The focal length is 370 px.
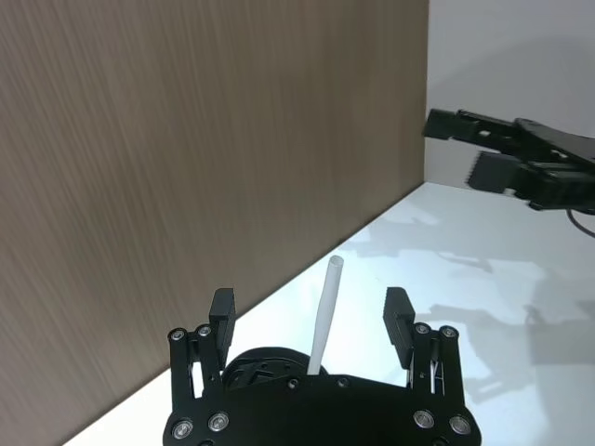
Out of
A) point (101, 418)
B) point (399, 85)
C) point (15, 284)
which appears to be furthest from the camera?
point (399, 85)

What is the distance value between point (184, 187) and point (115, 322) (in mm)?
148

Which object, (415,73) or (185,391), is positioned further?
(415,73)

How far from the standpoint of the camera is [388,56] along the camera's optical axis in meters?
0.559

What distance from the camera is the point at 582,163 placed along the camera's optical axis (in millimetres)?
185

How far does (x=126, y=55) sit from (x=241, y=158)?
153mm

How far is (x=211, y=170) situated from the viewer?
1.277ft

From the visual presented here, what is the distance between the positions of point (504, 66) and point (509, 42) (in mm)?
34

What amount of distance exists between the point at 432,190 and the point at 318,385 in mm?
687

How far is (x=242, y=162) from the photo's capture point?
417mm

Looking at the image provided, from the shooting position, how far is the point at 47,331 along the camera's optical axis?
1.017ft

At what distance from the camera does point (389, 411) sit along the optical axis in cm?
11.0

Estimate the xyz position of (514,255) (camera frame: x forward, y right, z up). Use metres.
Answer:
(0.523, 0.314, -0.044)

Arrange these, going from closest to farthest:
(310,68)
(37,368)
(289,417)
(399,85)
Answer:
(289,417) → (37,368) → (310,68) → (399,85)

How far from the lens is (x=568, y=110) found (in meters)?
0.539

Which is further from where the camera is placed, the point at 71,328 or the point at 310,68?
the point at 310,68

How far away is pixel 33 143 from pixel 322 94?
33.0 centimetres

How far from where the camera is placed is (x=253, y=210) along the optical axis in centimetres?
44.8

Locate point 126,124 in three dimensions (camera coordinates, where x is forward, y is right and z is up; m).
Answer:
(0.315, -0.147, 0.087)

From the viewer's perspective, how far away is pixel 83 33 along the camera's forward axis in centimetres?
27.4

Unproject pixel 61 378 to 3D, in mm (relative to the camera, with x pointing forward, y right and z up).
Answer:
(329, -213, -140)

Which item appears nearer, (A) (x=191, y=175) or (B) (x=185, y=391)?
(B) (x=185, y=391)

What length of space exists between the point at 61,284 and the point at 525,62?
0.664 meters
